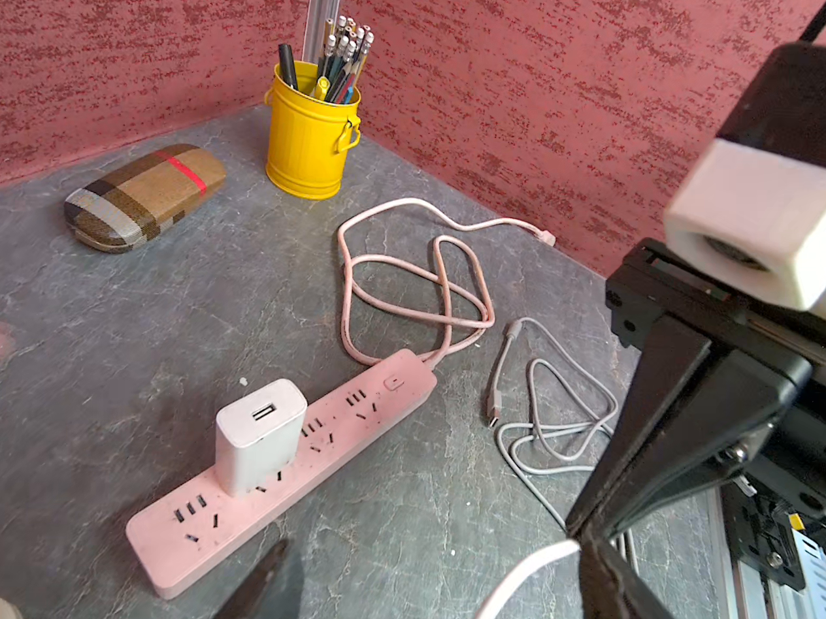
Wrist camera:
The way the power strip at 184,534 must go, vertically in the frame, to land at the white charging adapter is up.
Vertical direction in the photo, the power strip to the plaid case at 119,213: up.
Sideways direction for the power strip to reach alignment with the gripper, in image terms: right.
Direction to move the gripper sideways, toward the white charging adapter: left.
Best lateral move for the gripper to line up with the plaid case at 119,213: left.
